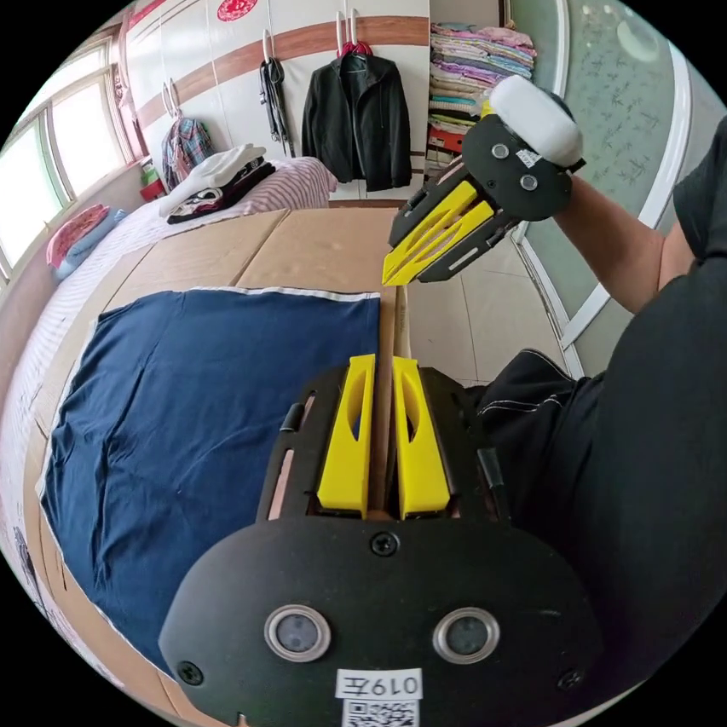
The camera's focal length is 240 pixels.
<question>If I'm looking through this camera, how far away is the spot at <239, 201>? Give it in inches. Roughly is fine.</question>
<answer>Around 34 in.</answer>
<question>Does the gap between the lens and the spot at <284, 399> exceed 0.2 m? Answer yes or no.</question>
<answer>Yes.</answer>
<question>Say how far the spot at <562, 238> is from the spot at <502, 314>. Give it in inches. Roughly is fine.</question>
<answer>Around 34 in.</answer>
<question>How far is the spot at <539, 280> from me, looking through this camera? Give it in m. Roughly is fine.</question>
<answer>Around 1.69 m.</answer>
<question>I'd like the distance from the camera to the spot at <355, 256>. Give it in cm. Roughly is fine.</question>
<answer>Around 50 cm.</answer>
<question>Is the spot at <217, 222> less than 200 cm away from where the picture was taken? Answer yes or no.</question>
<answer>Yes.</answer>
